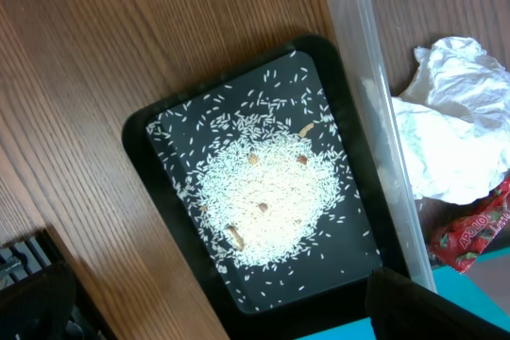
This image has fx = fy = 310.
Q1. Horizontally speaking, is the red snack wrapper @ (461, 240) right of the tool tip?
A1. yes

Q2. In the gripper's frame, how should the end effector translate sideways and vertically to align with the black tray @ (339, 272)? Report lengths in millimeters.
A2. right: 128 millimeters, down: 174 millimeters

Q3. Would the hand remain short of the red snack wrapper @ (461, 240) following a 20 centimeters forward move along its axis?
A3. no

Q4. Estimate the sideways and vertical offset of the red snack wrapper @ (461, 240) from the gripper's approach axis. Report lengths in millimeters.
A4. right: 214 millimeters, down: 102 millimeters

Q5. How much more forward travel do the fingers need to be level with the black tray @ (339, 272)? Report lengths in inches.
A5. about 7.1 inches

